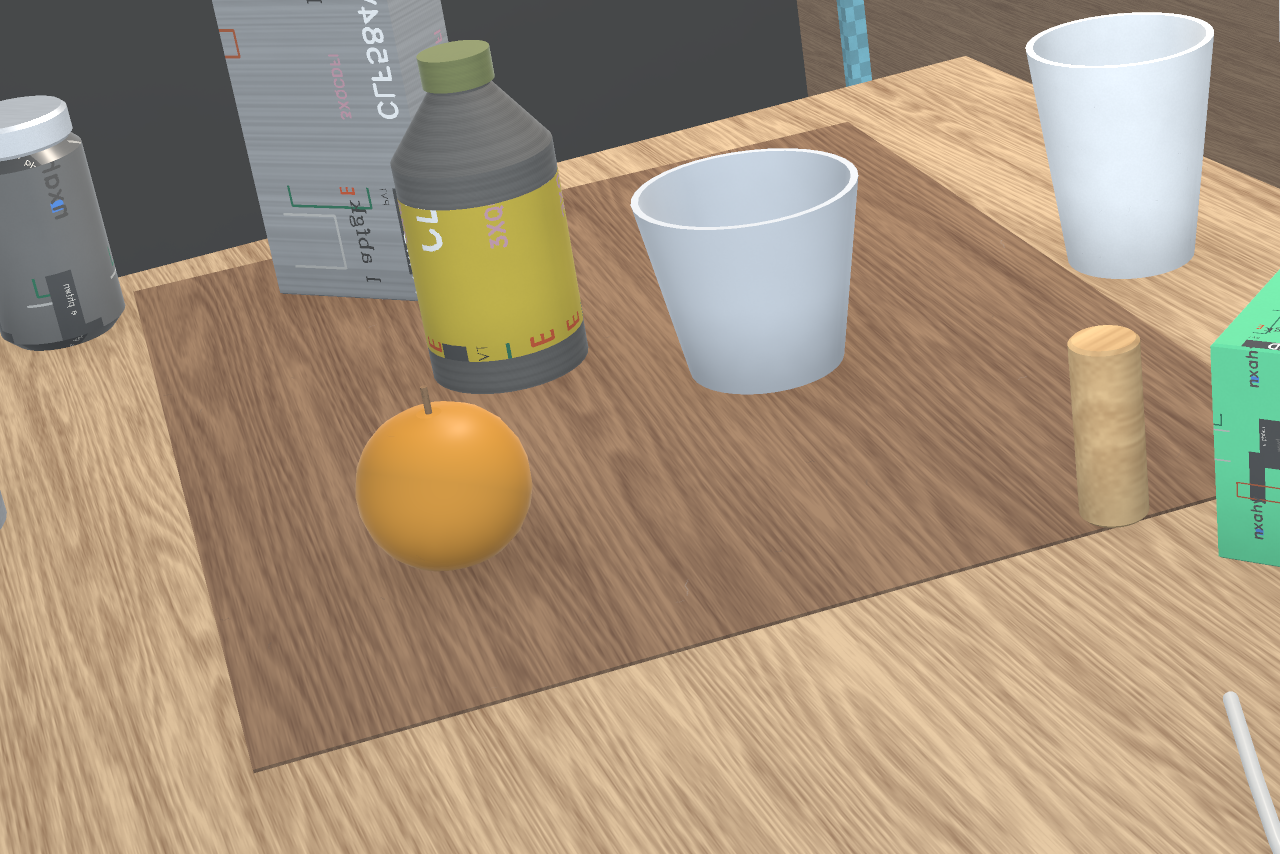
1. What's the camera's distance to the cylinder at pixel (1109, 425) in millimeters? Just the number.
724
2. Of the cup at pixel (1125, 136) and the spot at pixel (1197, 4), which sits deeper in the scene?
spot at pixel (1197, 4)
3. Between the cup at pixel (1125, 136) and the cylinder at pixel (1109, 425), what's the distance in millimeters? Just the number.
216
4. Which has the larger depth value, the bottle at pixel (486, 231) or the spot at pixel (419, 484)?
bottle at pixel (486, 231)
